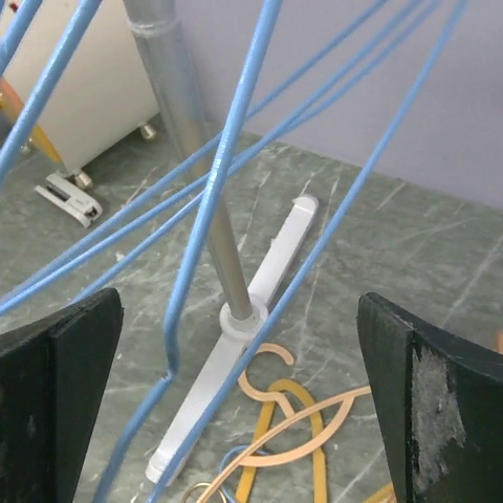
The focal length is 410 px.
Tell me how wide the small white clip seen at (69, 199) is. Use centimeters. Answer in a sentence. The breadth of the small white clip seen at (69, 199) is about 3.7 centimeters.
